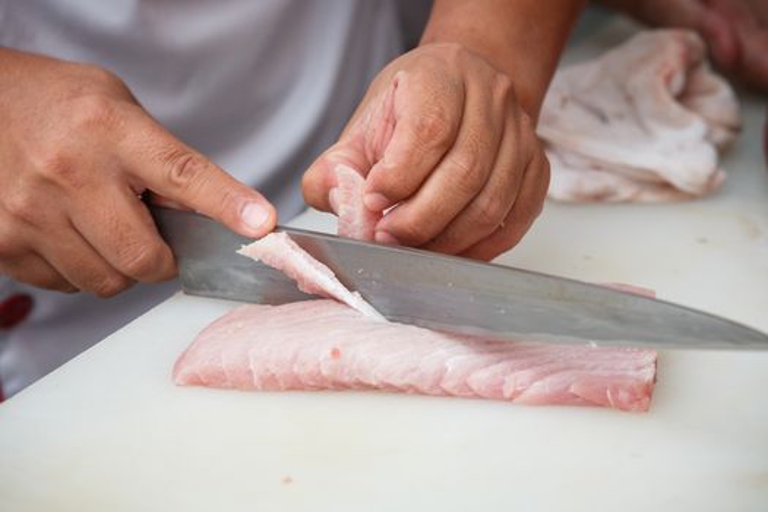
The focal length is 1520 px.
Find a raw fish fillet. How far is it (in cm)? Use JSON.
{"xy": [403, 362], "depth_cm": 68.6}
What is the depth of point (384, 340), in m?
0.696
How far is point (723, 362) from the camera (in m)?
0.700
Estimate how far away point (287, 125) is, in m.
0.904
